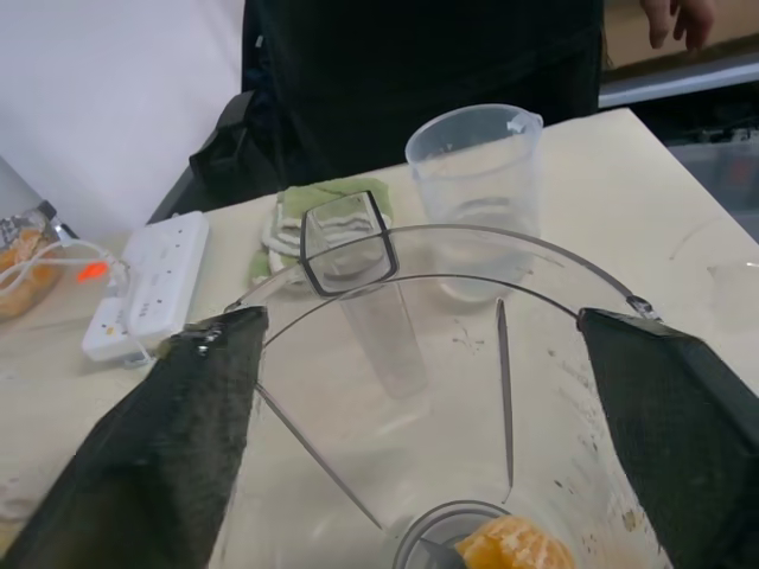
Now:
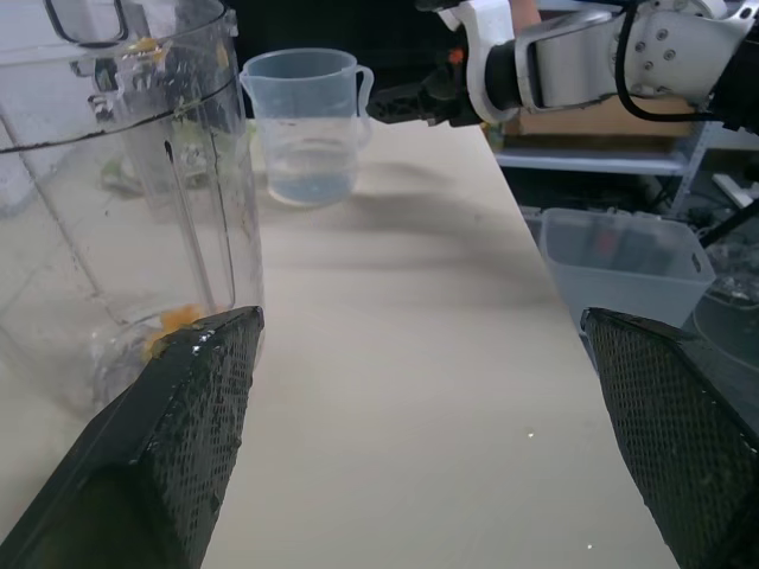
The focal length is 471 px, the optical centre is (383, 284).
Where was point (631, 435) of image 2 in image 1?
on the gripper
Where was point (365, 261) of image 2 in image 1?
hidden
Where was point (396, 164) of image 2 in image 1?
[565, 200]
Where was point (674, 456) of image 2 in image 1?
on the gripper
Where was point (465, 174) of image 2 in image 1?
[656, 199]
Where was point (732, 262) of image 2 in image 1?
out of view
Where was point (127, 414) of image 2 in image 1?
on the gripper
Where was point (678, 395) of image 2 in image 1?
on the gripper
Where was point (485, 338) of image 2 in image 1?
out of view
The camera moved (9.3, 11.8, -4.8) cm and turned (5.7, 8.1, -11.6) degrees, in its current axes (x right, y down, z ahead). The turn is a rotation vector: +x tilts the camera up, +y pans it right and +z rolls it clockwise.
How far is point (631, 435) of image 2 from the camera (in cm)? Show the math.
Match in image 1: it moves with the camera, so can't triangulate
Depth by eye ≈ 8.3 cm
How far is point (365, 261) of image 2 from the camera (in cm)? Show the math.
Match in image 1: hidden, so can't triangulate
Depth by eye ≈ 34.5 cm
